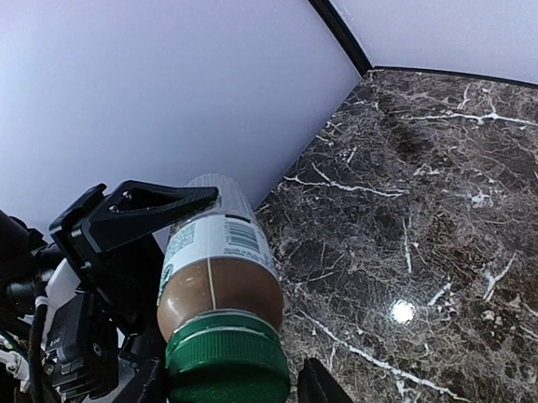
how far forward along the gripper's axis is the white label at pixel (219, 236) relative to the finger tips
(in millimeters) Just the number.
59

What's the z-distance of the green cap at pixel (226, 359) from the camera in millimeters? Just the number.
82

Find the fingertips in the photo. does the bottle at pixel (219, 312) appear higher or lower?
higher

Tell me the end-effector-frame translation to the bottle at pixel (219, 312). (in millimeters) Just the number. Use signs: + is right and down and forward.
(-5, -14, 15)

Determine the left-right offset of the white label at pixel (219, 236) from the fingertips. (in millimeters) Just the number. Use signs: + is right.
-6

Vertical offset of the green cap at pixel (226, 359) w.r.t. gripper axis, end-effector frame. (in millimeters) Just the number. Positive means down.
-15

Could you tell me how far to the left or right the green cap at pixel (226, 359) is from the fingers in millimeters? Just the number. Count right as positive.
-2

